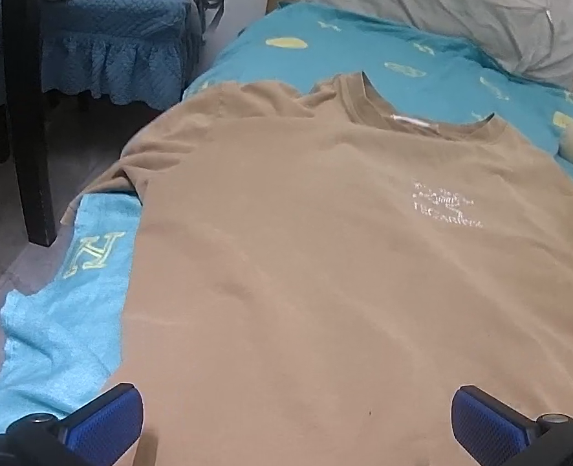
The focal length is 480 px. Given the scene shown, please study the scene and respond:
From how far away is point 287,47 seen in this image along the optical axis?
733mm

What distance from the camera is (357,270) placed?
0.289 metres

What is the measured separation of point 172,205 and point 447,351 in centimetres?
20.2

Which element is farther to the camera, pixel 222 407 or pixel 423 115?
pixel 423 115

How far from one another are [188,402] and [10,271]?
761mm

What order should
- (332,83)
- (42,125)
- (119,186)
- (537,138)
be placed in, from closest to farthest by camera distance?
(119,186)
(332,83)
(537,138)
(42,125)

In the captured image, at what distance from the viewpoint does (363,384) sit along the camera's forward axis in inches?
8.69

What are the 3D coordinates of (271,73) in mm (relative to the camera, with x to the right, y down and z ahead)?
(-21, -215, 626)

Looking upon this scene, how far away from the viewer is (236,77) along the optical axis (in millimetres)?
605

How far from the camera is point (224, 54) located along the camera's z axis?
737mm

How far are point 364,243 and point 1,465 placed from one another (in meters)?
0.265

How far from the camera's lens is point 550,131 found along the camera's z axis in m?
0.702

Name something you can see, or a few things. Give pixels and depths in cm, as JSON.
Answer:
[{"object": "teal bed sheet", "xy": [81, 334], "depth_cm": 24.2}, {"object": "tan T-shirt", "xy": [346, 276], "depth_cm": 28.2}, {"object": "table leg", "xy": [26, 56], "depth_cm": 65.0}]

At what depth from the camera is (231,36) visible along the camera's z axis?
4.119 feet

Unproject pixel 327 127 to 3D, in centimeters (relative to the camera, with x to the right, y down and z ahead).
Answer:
(3.8, -9.8, 44.3)

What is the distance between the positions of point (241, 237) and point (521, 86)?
869 millimetres

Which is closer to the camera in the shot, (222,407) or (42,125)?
(222,407)

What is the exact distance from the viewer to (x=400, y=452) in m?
0.192
